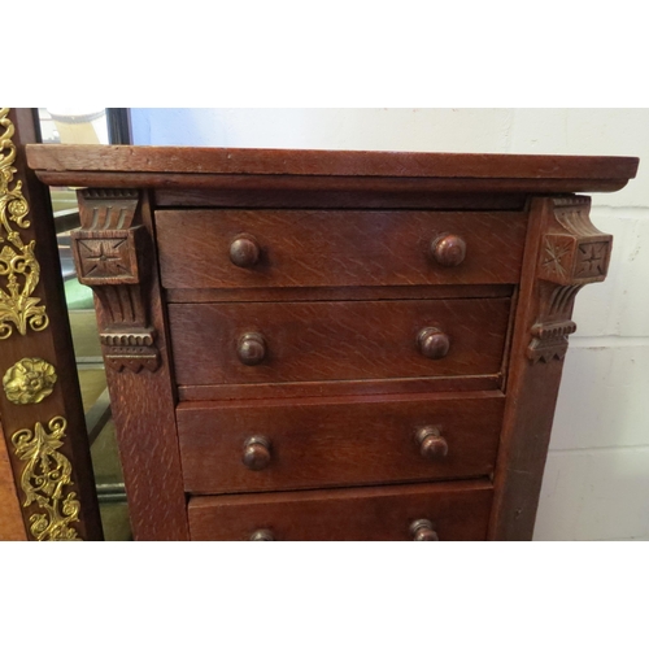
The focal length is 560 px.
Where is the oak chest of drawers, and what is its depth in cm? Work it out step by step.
Location: (335, 334)
Endpoints: (101, 323), (563, 339)
Span in the image = sqrt((563 - 101)**2 + (339 - 323)**2) = 462 px
Physical span ~ 48.8 cm
Distance from the camera = focal length * physical span / span in the image = 560 * 48.8 / 462 = 59.2 cm
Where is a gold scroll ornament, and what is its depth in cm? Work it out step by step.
Location: (47, 482)
Endpoints: (36, 422), (59, 540)
Span in the image = sqrt((59 - 36)**2 + (540 - 422)**2) = 120 px
Physical span ~ 13.7 cm
Distance from the camera = focal length * physical span / span in the image = 560 * 13.7 / 120 = 63.9 cm
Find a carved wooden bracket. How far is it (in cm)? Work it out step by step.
Location: (116, 274)
Endpoints: (100, 190), (134, 371)
Span in the image = sqrt((134 - 100)**2 + (371 - 190)**2) = 184 px
Physical span ~ 17.4 cm
Distance from the camera = focal length * physical span / span in the image = 560 * 17.4 / 184 = 53.0 cm
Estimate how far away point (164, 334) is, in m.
0.570
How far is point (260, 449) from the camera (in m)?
0.595
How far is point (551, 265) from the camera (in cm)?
56.0
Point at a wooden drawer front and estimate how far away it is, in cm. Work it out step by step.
Location: (335, 248)
Endpoints: (159, 248), (522, 245)
Span in the image = sqrt((522 - 159)**2 + (248 - 245)**2) = 363 px
Physical span ~ 36.8 cm
Distance from the camera = focal length * physical span / span in the image = 560 * 36.8 / 363 = 56.8 cm
